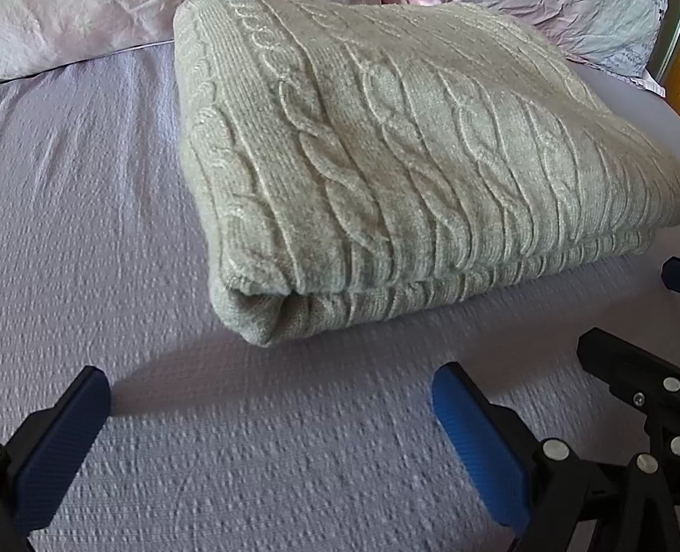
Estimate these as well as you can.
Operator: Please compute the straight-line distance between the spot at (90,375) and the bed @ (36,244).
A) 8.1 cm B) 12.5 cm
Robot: A
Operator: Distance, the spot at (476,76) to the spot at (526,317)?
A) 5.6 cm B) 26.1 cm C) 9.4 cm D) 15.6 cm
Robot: C
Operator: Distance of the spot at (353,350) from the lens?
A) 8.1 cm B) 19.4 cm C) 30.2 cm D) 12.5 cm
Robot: D
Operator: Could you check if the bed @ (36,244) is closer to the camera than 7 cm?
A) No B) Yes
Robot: A
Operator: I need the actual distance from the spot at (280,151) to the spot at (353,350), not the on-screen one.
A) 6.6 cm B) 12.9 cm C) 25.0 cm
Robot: A
